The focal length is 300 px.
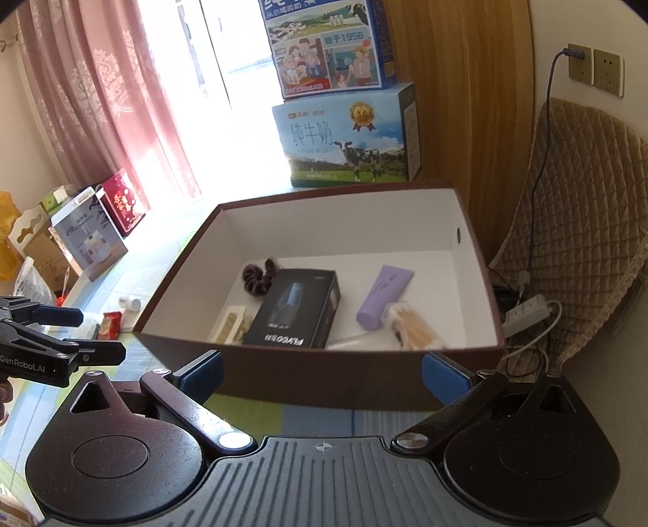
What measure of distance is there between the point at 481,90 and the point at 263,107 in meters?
1.298

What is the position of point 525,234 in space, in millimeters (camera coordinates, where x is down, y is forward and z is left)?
(-118, 650, -521)

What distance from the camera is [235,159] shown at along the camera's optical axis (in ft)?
5.480

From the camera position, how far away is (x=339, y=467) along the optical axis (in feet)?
0.164

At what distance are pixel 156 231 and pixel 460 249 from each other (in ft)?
2.260

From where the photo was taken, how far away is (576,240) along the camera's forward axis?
0.455m

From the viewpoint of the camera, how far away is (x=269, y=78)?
138.3 centimetres

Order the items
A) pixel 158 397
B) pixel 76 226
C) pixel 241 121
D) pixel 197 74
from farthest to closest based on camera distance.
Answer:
pixel 241 121 → pixel 197 74 → pixel 76 226 → pixel 158 397

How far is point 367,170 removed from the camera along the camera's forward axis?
0.552 metres

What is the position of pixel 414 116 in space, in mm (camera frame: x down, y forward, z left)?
(-316, 506, -177)

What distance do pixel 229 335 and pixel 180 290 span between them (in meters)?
0.083

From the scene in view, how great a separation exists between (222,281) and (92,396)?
0.380m

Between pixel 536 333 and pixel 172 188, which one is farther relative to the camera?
pixel 172 188

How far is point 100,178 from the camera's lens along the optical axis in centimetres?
148.7

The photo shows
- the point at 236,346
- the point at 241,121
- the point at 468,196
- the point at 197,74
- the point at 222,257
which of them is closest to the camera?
the point at 236,346

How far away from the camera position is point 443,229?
1.283 ft

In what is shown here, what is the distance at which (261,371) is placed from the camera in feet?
0.826

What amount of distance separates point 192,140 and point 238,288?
1.346 meters

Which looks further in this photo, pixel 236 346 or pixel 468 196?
pixel 468 196

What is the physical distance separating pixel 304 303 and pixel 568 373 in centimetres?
59.1

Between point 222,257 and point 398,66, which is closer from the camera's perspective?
point 222,257

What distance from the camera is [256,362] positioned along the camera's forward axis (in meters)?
0.239

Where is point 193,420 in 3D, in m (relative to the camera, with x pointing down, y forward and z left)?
(0.033, 0.063, 0.031)
